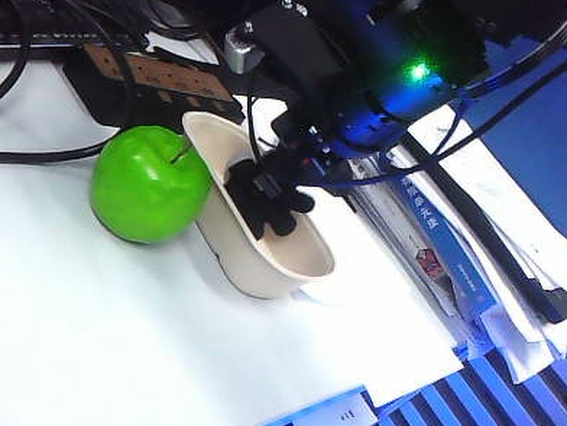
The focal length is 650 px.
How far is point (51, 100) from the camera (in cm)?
52.7
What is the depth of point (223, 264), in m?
0.515
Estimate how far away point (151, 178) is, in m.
0.432
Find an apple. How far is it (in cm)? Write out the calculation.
Location: (151, 181)
Endpoints: (105, 226), (187, 144)
Size in pixels = √((187 - 105)² + (226 - 144)²) = 116 px
Real size ≈ 8.1 cm
Distance = focal length · real size / size in pixels = 650 · 8.1 / 116 = 45.4 cm
